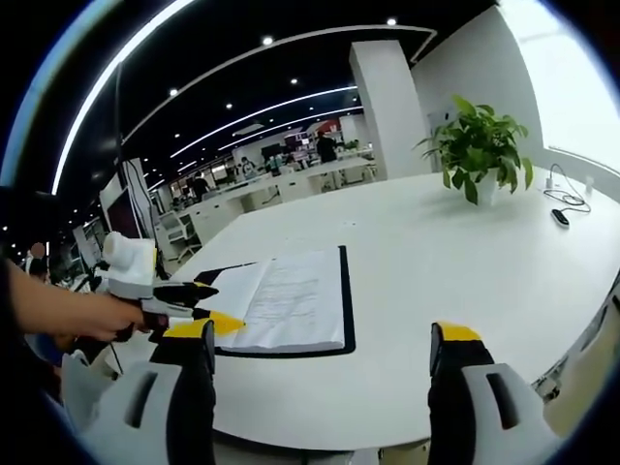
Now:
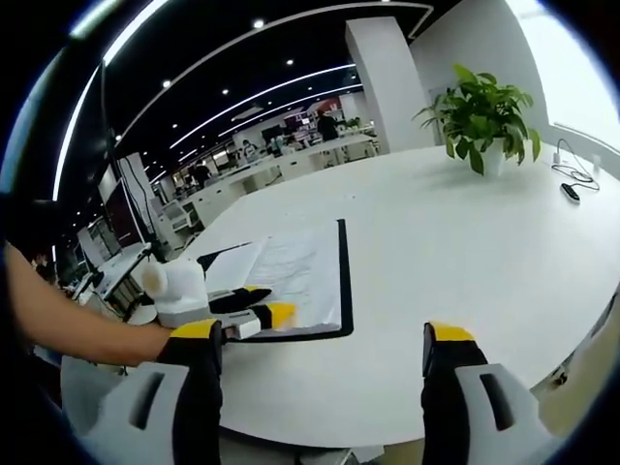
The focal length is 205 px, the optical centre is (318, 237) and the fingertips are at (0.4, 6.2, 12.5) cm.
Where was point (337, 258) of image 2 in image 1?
[339, 282]
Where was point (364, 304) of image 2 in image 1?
[367, 324]
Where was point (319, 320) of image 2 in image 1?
[324, 338]
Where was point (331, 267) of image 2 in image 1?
[334, 290]
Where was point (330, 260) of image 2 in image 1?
[333, 283]
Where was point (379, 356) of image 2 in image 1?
[380, 370]
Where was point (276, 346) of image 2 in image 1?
[283, 362]
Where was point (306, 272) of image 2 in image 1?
[311, 297]
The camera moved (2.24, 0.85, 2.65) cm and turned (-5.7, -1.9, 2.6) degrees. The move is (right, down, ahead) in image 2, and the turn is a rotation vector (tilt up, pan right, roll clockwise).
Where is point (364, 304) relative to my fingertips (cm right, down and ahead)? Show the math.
In image 1: (367, 324)
Lens distortion: too large to triangulate
Depth by eye ≈ 26.3 cm
Right of the camera ≈ 6.2 cm
Down from the camera ≈ 9.1 cm
From the fingertips = (right, down, depth) − fingertips = (6.2, 9.1, 26.3) − (0.4, 6.2, 12.5) = (5.8, 2.9, 13.8) cm
Is that point where the fingertips would close? no
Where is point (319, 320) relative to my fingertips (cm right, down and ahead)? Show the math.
In image 1: (324, 338)
Lens distortion: too large to triangulate
Depth by eye ≈ 24.7 cm
Right of the camera ≈ 0.1 cm
Down from the camera ≈ 10.6 cm
From the fingertips = (right, down, depth) − fingertips = (0.1, 10.6, 24.7) − (0.4, 6.2, 12.5) = (-0.3, 4.4, 12.2) cm
Is that point where the fingertips would close? no
